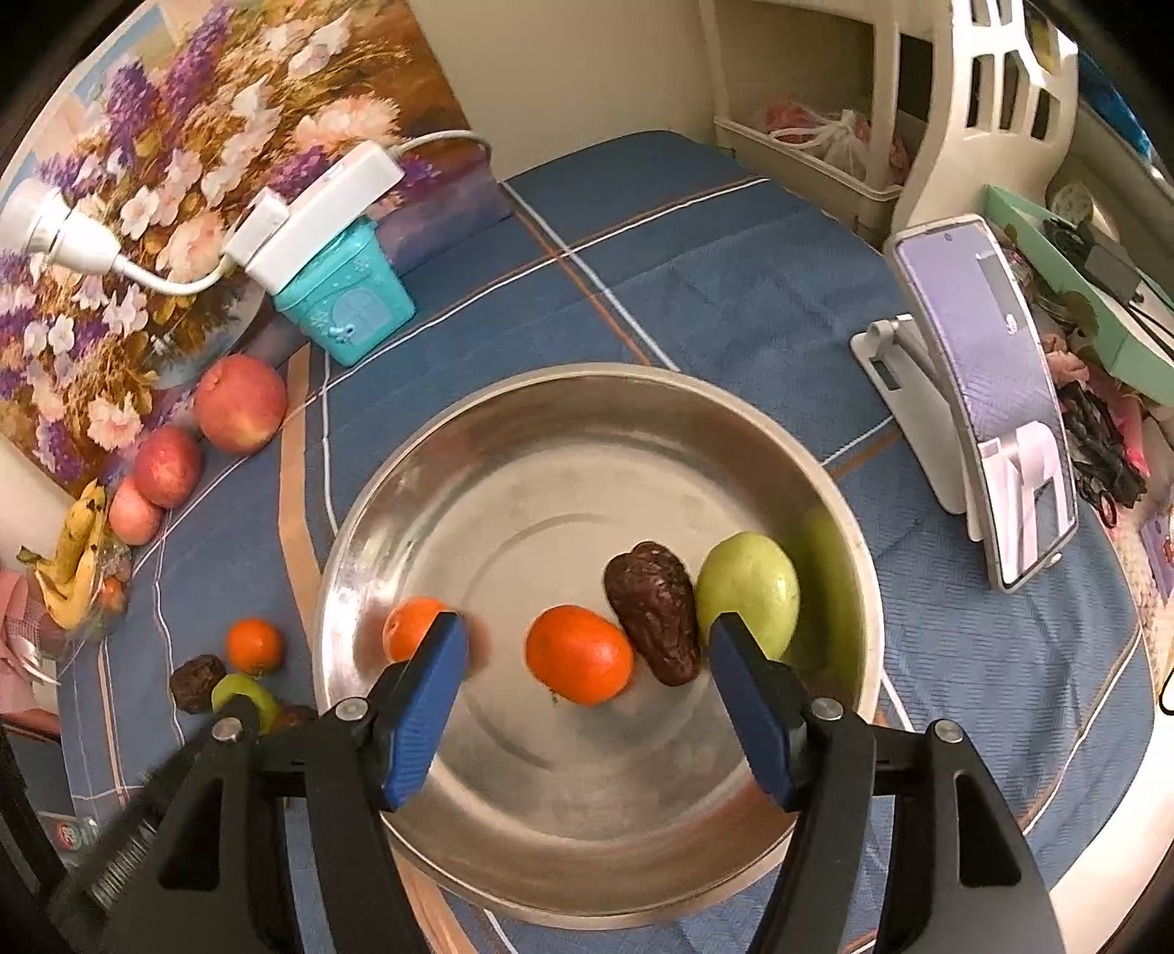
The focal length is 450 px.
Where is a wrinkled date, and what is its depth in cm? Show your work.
Pixel: (646, 584)
Edge pixels: (626, 632), (694, 597)
Size in the image = √((694 − 626)² + (632 − 597)²) = 76 px
Physical size ≈ 2.7 cm
Distance from the camera = focal length × physical size / size in the image = 450 × 2.7 / 76 = 16.0 cm
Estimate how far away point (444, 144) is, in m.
0.246
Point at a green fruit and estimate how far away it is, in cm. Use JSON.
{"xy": [748, 577], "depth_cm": 14.2}
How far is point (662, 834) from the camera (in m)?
0.139
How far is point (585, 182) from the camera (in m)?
0.317
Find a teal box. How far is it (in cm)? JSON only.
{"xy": [348, 299], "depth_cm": 24.5}
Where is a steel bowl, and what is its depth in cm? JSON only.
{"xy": [560, 813], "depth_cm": 15.4}
